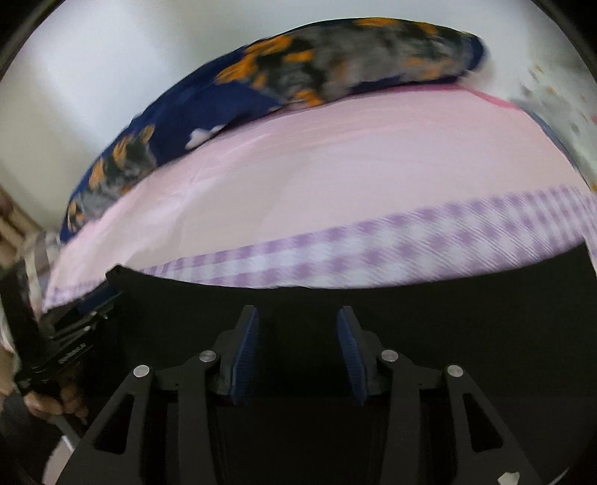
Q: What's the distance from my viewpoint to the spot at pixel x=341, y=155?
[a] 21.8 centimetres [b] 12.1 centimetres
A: [a]
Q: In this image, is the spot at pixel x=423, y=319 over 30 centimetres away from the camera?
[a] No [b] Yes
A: [a]
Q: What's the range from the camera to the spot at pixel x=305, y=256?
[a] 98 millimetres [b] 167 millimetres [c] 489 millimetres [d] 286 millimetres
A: [b]
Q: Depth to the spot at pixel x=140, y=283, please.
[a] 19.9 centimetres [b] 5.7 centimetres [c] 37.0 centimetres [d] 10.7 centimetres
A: [a]
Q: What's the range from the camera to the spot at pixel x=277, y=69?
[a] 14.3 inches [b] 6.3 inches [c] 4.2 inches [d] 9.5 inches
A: [d]
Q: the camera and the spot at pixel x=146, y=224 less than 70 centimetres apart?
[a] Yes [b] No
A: [a]
